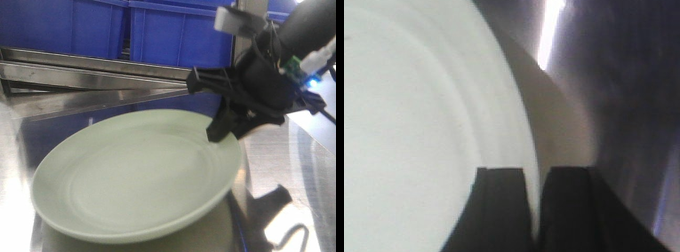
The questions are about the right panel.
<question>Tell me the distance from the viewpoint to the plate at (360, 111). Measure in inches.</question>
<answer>6.3</answer>
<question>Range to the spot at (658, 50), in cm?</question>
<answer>19.8</answer>
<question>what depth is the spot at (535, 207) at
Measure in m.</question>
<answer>0.097</answer>
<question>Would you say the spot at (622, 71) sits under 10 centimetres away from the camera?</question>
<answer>No.</answer>
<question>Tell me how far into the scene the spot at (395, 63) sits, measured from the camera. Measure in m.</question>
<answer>0.151</answer>
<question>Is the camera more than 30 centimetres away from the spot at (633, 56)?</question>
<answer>No.</answer>
